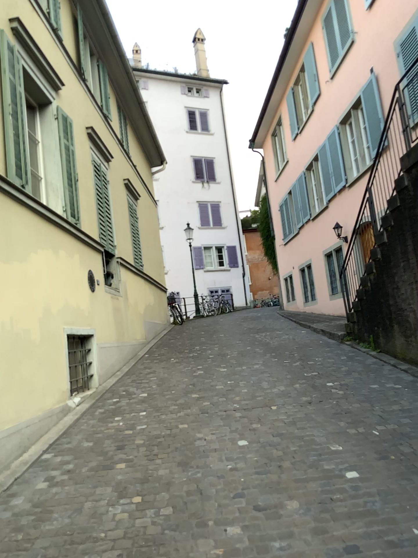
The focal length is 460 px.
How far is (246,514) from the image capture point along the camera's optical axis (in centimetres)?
283

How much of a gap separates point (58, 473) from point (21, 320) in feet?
5.03

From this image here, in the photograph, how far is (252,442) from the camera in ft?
13.1

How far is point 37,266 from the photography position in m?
4.98

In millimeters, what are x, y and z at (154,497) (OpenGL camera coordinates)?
(-377, -1496, -3133)

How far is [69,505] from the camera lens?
310cm

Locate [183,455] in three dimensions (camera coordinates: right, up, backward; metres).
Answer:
(-0.22, -1.48, -3.81)

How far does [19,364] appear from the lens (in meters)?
4.32

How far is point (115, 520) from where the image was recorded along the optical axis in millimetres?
2861

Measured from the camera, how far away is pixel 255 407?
4930 mm

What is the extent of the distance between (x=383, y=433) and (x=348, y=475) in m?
0.89

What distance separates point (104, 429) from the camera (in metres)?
4.60

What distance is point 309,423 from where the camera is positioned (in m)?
4.34

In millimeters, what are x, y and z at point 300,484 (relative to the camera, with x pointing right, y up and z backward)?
(624, -1421, -3166)
